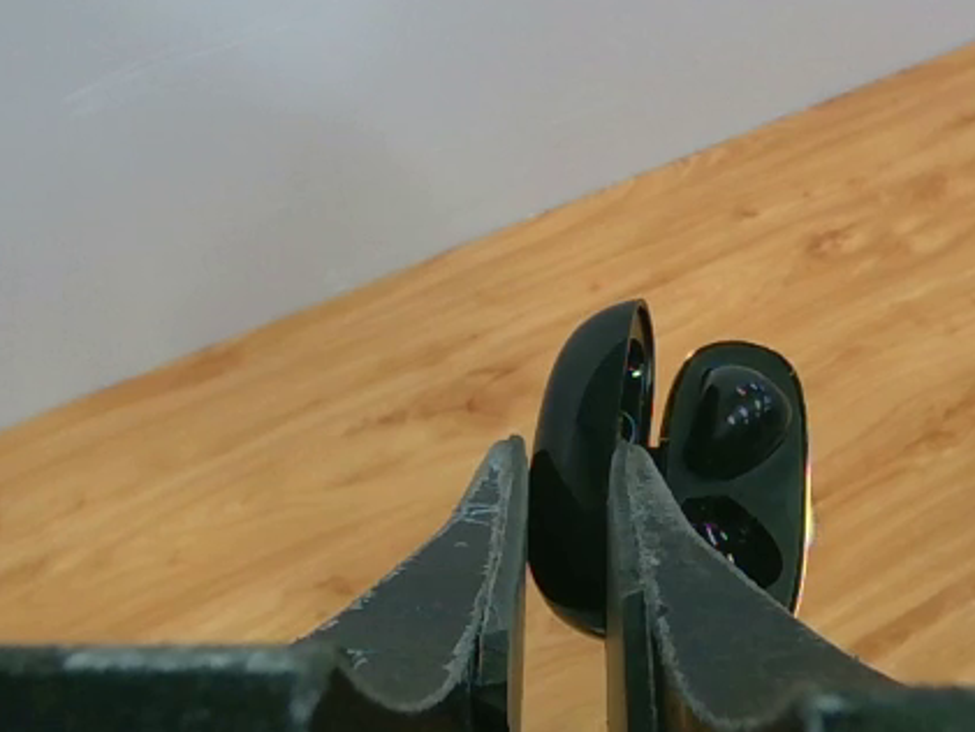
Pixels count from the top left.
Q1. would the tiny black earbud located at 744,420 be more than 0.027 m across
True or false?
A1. False

